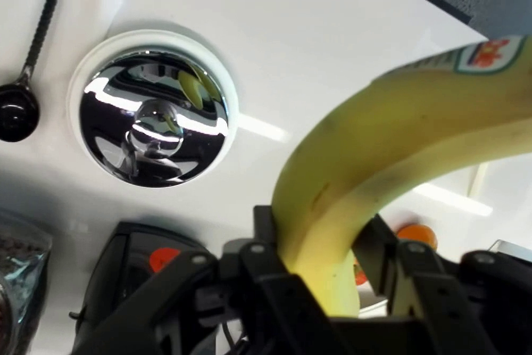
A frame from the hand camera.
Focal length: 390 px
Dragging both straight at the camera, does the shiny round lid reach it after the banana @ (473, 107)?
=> Yes
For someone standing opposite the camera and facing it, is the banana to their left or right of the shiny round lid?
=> Left
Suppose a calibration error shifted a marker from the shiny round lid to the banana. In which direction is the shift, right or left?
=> Right
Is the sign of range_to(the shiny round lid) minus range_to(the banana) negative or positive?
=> Positive
